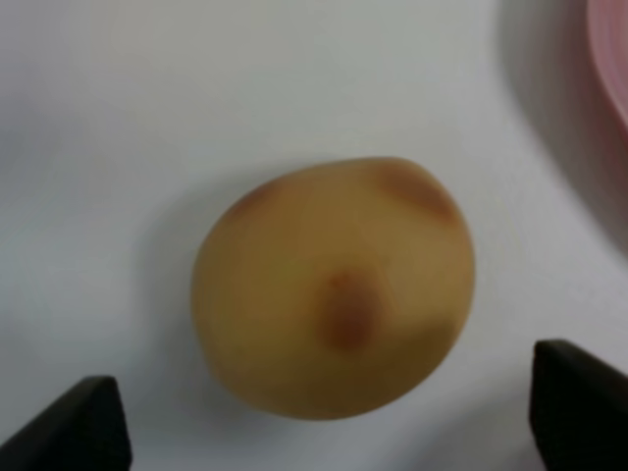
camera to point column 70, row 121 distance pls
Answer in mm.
194 millimetres.
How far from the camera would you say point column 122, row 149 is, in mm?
194 millimetres.
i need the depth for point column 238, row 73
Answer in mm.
192 millimetres.
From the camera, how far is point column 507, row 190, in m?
0.190 metres.
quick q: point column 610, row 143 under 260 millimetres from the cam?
Yep.
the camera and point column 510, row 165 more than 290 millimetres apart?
Nope.
